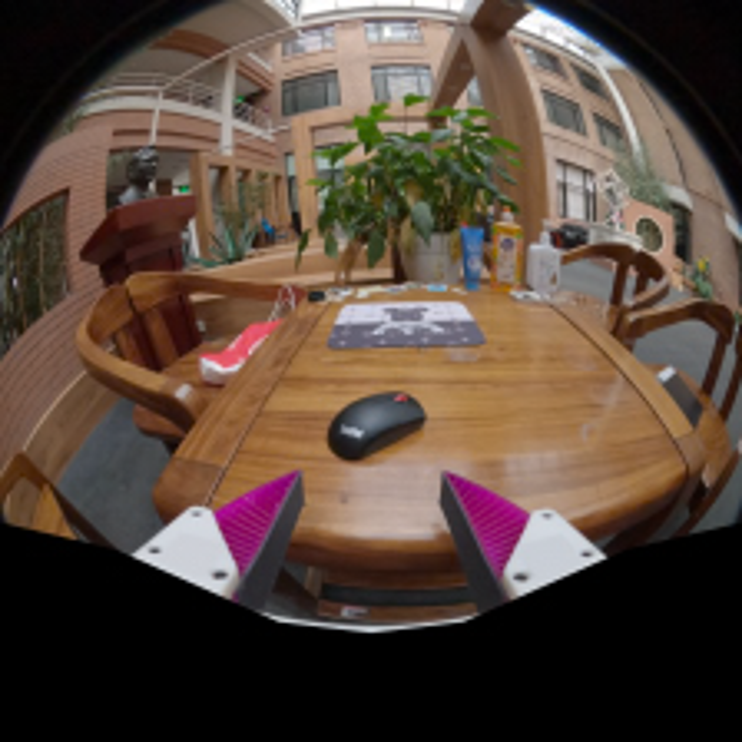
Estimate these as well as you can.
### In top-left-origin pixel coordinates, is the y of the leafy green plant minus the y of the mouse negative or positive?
Negative

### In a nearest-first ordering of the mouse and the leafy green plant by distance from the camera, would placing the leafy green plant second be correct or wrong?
Correct

